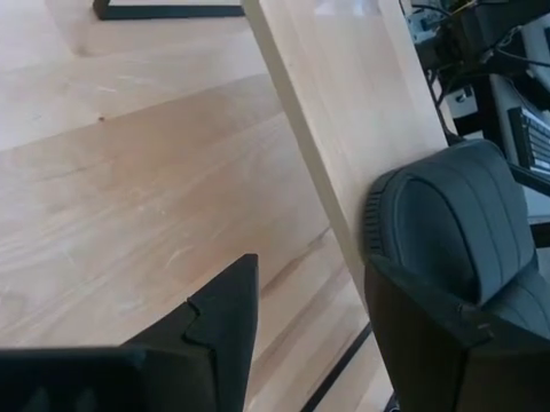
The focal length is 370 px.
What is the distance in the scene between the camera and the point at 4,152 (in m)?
0.227

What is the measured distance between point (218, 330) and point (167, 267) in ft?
0.767

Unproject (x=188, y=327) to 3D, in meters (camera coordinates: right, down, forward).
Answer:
(-0.015, 0.021, 0.064)

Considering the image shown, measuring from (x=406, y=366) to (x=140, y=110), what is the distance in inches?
10.90

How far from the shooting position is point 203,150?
329mm

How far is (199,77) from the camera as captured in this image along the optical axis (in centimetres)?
34.2

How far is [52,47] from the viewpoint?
258 mm

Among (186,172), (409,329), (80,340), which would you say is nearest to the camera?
(409,329)

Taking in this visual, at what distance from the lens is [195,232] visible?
307 mm

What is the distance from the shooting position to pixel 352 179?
22.5cm

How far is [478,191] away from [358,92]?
10.0 cm

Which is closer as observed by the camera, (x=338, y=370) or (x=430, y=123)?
(x=430, y=123)

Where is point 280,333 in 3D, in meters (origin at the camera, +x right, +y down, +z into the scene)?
(0.005, 0.119, 0.346)

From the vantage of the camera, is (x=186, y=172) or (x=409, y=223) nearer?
(x=409, y=223)

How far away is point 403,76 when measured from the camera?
308mm

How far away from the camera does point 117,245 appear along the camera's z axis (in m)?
0.262

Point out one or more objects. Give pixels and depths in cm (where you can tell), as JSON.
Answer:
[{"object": "thin black frame bar", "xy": [166, 12]}, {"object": "black slide", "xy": [462, 223], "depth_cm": 20.7}, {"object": "shelf", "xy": [343, 103], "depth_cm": 23.6}]

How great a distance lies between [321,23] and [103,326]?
24.2 centimetres
